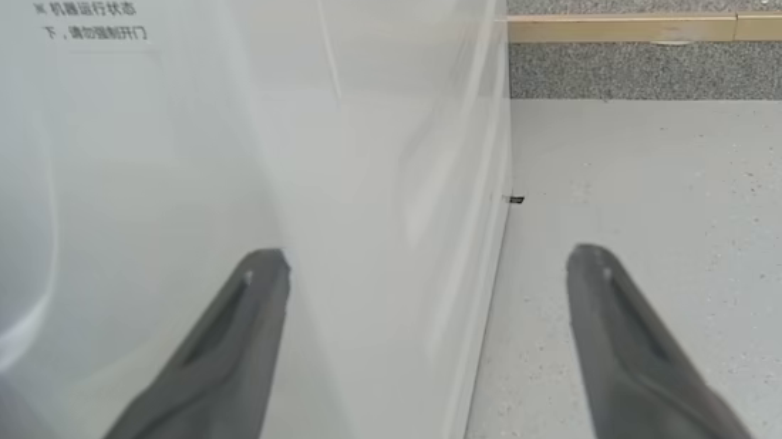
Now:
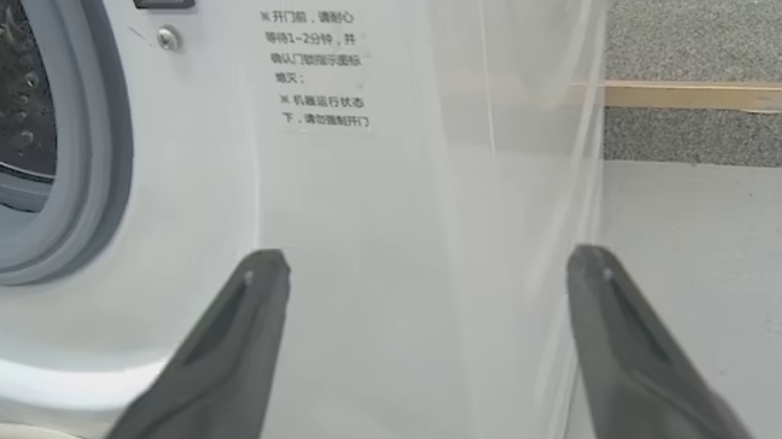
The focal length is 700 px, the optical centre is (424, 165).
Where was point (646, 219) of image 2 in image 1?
[559, 160]
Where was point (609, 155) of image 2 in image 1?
[518, 94]
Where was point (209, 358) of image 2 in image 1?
on the gripper
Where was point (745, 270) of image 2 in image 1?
[657, 204]
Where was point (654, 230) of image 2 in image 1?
[567, 169]
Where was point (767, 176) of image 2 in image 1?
[678, 110]
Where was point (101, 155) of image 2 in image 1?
out of view
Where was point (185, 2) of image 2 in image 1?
out of view
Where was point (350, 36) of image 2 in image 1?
out of view
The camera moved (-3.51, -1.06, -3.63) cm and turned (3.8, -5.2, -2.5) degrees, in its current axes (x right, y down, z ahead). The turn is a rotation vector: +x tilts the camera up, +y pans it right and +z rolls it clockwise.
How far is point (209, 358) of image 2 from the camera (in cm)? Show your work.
Match in image 1: it moves with the camera, so can't triangulate
Depth: about 8.4 cm
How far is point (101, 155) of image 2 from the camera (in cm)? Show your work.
Match in image 1: out of view, so can't triangulate
Depth: about 29.8 cm
